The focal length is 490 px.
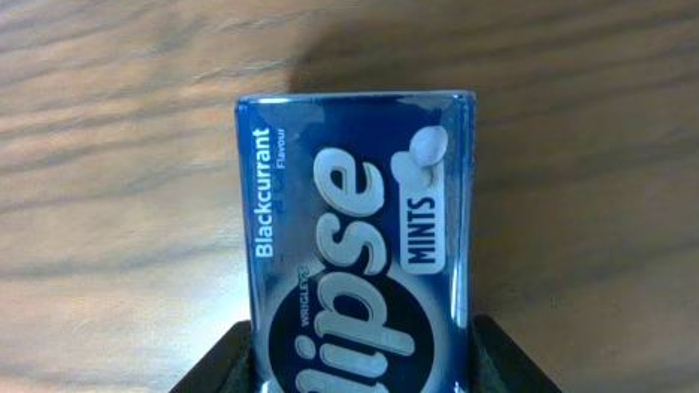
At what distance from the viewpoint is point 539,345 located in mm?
98

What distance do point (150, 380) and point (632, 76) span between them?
0.13 m

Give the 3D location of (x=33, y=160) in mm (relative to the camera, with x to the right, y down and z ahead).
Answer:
(-78, -9, 119)

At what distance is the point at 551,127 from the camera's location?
3.60 inches

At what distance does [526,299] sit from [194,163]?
0.08 metres

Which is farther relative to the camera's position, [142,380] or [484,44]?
[142,380]

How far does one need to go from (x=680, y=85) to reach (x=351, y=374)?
3.02 inches

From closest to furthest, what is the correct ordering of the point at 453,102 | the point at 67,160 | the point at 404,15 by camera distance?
the point at 453,102 → the point at 404,15 → the point at 67,160

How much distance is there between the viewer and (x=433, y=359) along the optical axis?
0.08 m

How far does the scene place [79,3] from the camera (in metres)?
0.11

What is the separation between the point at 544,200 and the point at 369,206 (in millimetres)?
40

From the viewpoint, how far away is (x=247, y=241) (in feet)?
0.26

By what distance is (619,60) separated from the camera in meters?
0.09

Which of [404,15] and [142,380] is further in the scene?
[142,380]

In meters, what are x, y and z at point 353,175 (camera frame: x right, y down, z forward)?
(0.001, -0.003, 0.074)

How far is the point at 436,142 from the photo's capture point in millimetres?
72

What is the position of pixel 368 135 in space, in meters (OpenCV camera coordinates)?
(0.003, -0.009, 0.073)

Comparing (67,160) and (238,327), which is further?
(67,160)

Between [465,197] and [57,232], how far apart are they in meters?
0.10

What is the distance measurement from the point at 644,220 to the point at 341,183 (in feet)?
0.20

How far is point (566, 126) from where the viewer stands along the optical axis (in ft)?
0.30

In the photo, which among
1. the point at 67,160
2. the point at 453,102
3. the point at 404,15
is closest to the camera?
the point at 453,102

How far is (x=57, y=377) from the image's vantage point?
12.8 cm
